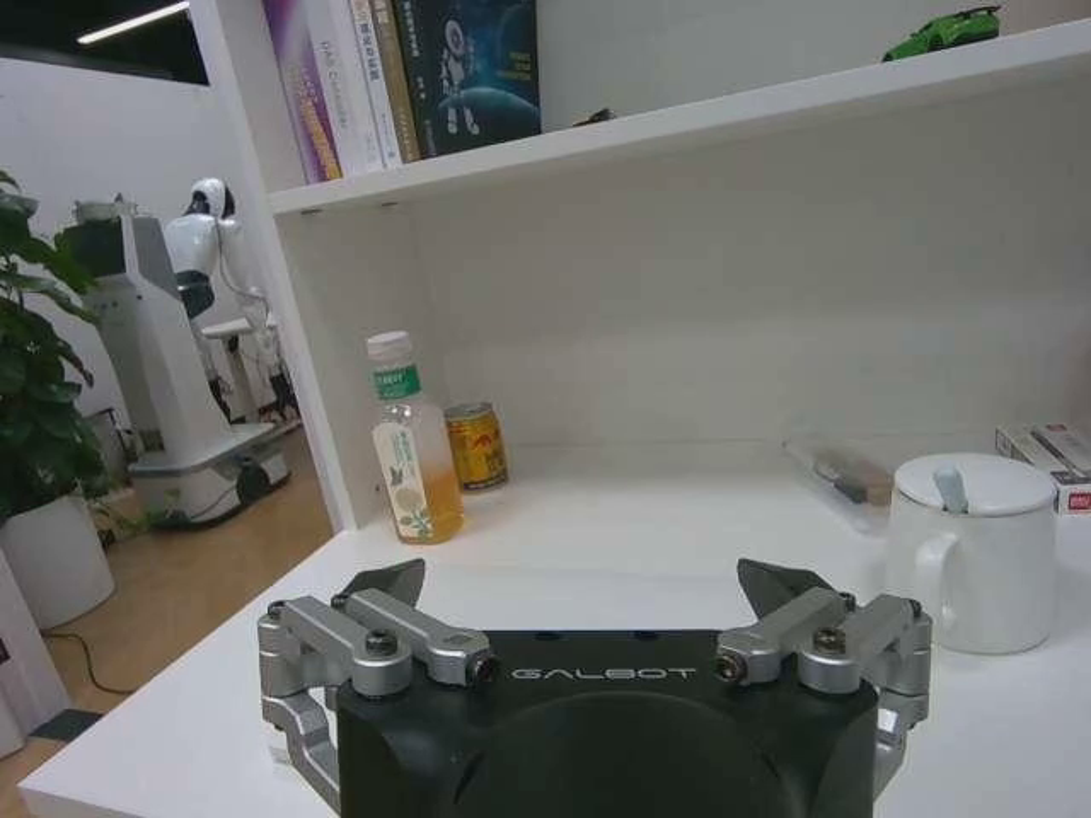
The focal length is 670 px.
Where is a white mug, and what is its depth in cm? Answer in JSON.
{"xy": [975, 549], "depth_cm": 37.3}
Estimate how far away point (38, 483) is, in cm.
215.3
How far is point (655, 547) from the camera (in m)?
0.576
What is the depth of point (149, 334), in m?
2.594
